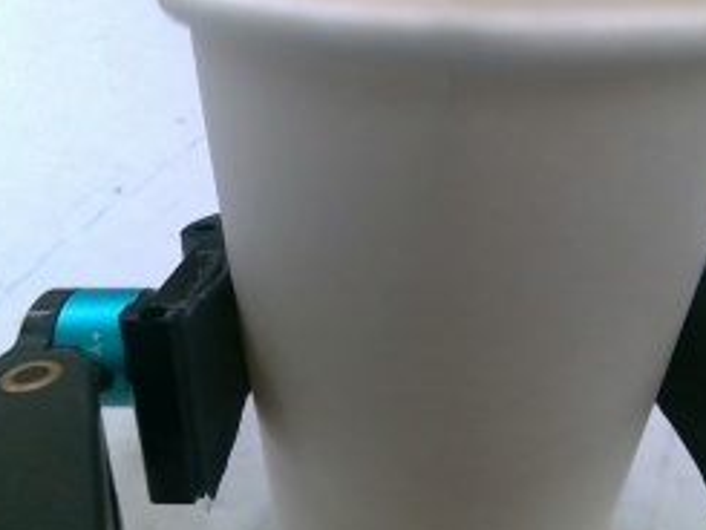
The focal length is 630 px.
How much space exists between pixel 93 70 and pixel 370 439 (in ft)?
0.710

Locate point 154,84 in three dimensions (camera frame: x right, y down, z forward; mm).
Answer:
(-73, -67, 233)

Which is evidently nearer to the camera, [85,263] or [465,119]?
[465,119]

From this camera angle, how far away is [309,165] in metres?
0.060

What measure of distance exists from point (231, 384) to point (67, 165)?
0.474 ft

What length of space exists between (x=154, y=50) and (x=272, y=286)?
0.692ft

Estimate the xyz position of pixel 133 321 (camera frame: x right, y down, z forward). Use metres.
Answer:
(-0.025, 0.006, 0.074)

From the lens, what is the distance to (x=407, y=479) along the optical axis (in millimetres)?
75

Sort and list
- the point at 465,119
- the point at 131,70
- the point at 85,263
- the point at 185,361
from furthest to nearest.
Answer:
1. the point at 131,70
2. the point at 85,263
3. the point at 185,361
4. the point at 465,119

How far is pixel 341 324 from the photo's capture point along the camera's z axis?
67mm

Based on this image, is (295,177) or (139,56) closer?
(295,177)

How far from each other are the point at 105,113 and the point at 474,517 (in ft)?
0.639

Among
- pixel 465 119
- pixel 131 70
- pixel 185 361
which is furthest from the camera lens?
pixel 131 70

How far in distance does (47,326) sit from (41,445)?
2.5cm

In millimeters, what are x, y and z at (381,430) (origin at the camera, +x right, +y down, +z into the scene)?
(3, 19, 72)

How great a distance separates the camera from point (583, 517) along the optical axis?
0.276 ft

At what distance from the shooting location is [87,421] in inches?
2.41

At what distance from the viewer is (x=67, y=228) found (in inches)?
7.14

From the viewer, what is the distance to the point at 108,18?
27.0 centimetres

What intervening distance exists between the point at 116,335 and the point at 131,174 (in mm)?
130

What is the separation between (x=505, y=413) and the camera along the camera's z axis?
0.069m

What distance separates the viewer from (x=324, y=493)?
8.2 centimetres

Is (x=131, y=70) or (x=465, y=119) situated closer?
(x=465, y=119)
